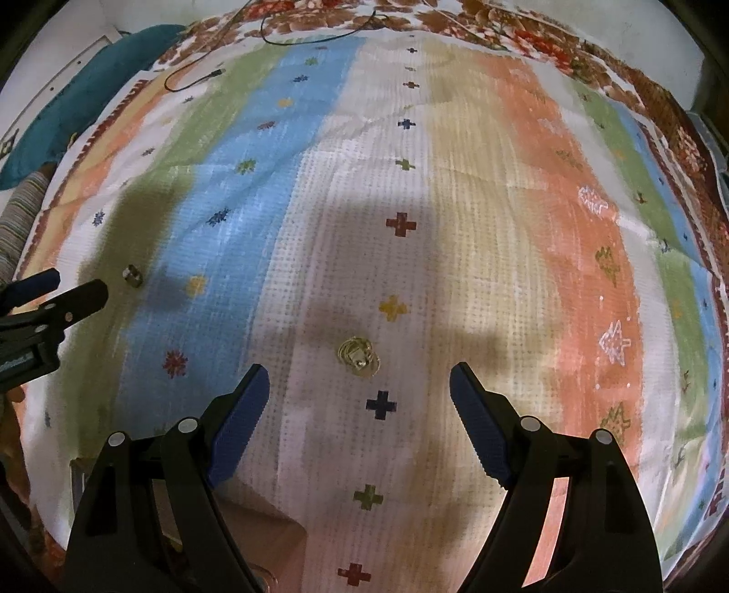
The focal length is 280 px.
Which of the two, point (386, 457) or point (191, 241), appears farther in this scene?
point (191, 241)

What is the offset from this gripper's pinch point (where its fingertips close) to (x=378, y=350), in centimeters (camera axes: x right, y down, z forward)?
(0.7, -0.7, 2.7)

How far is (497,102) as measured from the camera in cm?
24.5

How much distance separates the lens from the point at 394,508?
123 millimetres

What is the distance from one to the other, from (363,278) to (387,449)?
10.2cm

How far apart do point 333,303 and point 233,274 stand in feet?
0.248

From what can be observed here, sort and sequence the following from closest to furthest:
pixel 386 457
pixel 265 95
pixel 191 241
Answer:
pixel 386 457, pixel 191 241, pixel 265 95

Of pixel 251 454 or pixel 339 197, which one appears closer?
pixel 251 454

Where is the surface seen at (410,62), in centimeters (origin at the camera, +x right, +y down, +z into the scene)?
(6.5, -33.1, 28.6)

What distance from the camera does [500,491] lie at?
0.398 feet

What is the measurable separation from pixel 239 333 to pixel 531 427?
0.162 meters

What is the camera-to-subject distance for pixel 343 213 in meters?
0.188

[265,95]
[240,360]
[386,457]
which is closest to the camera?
[386,457]

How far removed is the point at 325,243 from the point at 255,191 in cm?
8.1

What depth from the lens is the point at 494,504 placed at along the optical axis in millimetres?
118

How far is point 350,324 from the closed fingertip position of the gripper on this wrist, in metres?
0.041

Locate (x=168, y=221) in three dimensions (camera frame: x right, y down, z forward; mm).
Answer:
(-174, -68, 198)

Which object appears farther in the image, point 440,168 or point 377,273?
point 440,168

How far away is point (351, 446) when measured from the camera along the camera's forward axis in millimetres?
139

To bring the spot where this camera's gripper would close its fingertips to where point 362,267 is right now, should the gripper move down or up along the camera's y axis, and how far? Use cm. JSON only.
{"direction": "up", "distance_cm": 5.5}

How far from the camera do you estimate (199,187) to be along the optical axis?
8.23 inches

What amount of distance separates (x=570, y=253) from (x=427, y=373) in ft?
0.495

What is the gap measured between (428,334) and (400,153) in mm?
148

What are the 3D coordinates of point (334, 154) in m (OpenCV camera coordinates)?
(-0.024, -0.118, 0.208)

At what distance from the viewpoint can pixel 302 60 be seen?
0.294 meters

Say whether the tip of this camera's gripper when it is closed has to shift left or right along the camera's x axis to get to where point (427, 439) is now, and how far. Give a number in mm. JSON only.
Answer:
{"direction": "right", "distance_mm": 34}

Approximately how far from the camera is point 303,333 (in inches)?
6.36
